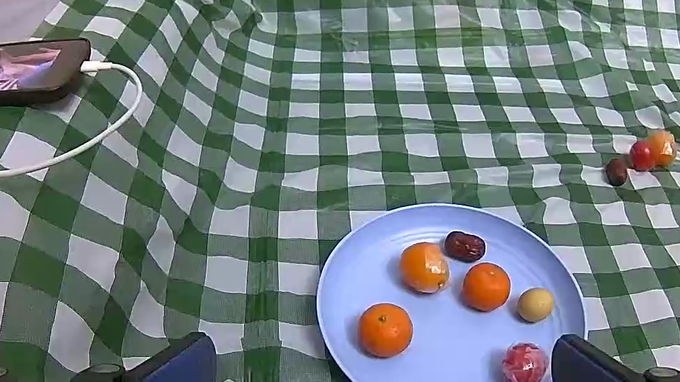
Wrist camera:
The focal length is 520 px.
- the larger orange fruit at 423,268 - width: 37 millimeters.
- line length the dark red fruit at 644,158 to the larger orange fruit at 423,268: 311 millimeters.
